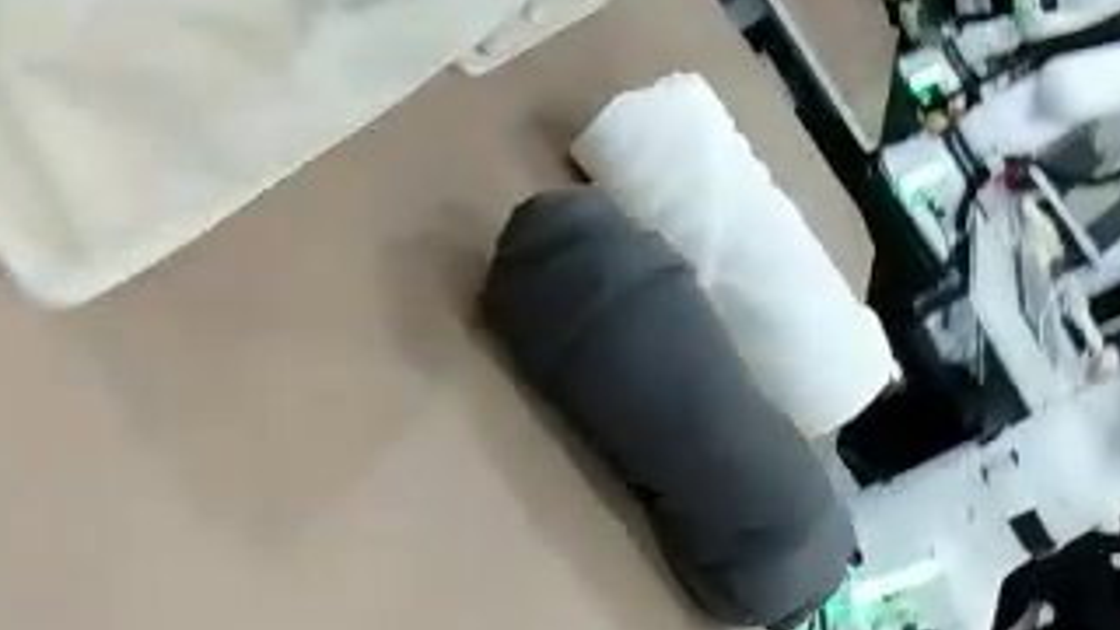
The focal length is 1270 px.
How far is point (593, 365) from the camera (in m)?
0.493
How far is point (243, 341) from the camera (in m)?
0.378
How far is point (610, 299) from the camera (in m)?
0.482
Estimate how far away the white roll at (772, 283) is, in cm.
67.5
